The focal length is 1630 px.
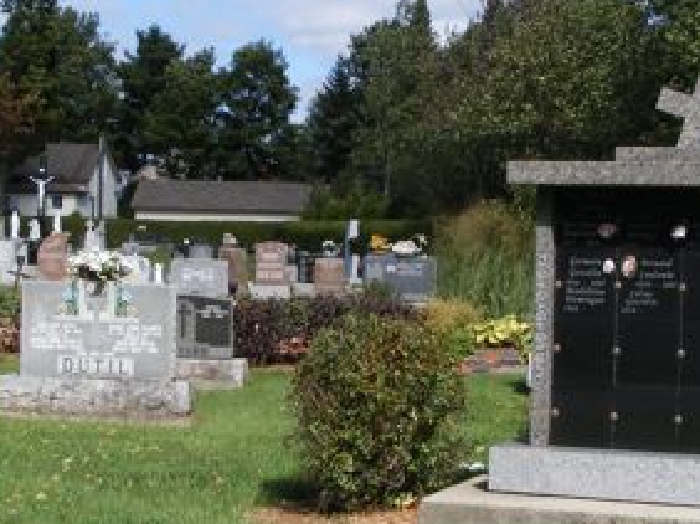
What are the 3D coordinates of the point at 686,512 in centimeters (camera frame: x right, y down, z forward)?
(185, 138, 908)

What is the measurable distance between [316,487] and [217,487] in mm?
1032

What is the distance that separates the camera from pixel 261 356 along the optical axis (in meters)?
21.7

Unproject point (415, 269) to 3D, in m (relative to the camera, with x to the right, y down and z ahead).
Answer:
(1.16, 0.13, 28.85)

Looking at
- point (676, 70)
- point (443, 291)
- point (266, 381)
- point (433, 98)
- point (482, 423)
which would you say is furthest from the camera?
point (433, 98)

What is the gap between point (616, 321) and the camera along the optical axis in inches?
386

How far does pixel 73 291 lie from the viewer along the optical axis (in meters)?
16.2

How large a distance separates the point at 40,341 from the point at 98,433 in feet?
5.47

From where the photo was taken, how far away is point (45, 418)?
627 inches

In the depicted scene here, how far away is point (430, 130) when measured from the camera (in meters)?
55.1

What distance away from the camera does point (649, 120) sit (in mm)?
43009

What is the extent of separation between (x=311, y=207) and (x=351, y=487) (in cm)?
6684

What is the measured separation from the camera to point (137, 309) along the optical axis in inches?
633

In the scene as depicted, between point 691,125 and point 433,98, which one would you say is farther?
point 433,98

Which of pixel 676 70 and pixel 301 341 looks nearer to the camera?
pixel 301 341

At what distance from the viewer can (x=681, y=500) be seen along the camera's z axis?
30.9 feet

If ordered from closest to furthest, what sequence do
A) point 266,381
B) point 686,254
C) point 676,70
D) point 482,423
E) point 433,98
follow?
1. point 686,254
2. point 482,423
3. point 266,381
4. point 676,70
5. point 433,98

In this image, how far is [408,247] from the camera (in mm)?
30663

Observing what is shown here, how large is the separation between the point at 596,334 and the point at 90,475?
4308mm

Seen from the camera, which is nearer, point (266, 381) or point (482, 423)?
point (482, 423)

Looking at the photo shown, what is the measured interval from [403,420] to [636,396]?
1.40 metres

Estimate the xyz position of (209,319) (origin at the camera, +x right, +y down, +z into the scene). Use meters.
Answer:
(-1.73, 0.70, 20.00)

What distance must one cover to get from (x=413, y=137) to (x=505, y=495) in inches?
1896
